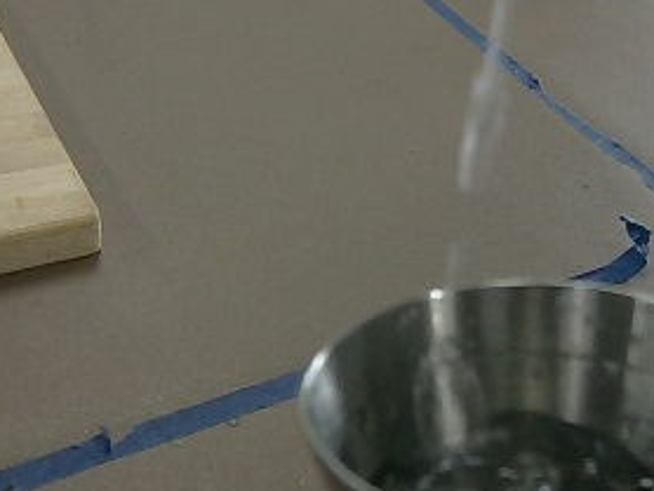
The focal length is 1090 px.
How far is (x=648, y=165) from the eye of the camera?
49.4 cm

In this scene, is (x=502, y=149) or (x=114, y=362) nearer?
(x=114, y=362)

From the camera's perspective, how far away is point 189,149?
18.35 inches

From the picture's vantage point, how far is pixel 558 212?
1.502ft

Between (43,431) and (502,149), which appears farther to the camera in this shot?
(502,149)

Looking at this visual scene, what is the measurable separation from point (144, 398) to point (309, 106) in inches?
7.52

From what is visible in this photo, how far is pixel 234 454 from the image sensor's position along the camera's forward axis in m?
0.34

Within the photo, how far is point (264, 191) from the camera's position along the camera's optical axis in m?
0.45

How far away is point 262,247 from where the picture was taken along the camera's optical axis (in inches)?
16.55

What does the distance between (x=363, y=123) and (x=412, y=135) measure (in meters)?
0.02

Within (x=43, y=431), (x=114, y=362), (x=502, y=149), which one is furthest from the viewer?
(x=502, y=149)

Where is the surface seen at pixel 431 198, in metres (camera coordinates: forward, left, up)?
(0.456, -0.044, 0.020)

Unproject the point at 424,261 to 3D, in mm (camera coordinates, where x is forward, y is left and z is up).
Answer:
(422, -38, -6)

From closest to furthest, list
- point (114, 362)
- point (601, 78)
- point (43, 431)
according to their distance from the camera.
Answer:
point (43, 431) → point (114, 362) → point (601, 78)

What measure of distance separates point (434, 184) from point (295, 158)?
0.198 feet

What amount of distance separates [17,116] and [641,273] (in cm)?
25.4

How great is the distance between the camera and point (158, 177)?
17.68 inches

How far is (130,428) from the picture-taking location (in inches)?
13.60

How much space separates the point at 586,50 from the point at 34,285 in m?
0.33

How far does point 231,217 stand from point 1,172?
85 millimetres

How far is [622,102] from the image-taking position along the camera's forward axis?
1.772ft

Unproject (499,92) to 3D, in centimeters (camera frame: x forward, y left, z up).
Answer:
(53.3, -8.5, 7.6)
